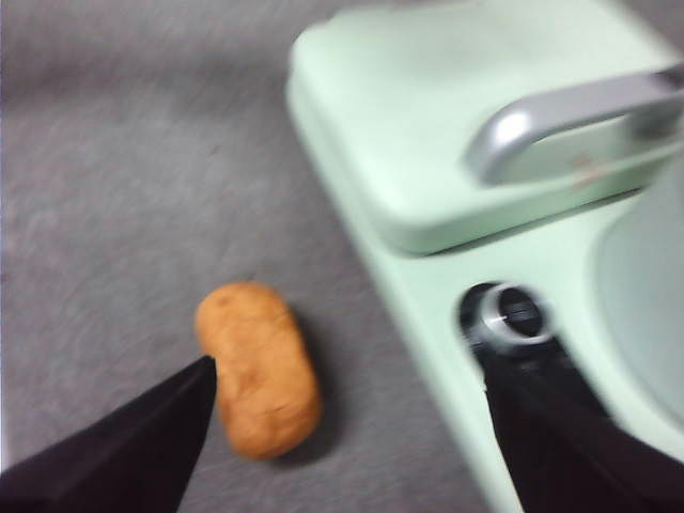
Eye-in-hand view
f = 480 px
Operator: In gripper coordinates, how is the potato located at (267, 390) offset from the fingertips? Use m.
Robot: Roughly 0.041 m to the left, 0.072 m down and 0.088 m forward.
